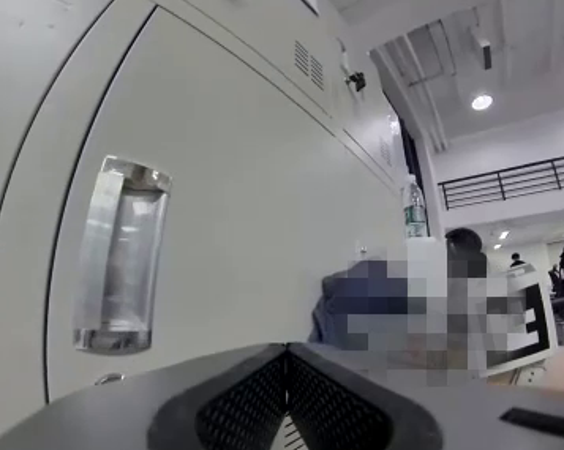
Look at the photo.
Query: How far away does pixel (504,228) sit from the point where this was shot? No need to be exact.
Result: I'd estimate 3.52 metres.
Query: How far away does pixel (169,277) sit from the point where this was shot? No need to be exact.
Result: I'd estimate 0.14 metres.
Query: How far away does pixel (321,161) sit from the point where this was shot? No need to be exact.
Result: I'd estimate 0.29 metres.
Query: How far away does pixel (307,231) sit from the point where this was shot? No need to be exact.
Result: I'd estimate 0.24 metres.
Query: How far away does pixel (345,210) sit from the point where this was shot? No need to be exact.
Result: I'd estimate 0.32 metres.
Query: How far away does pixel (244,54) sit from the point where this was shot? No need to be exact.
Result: I'd estimate 0.21 metres.
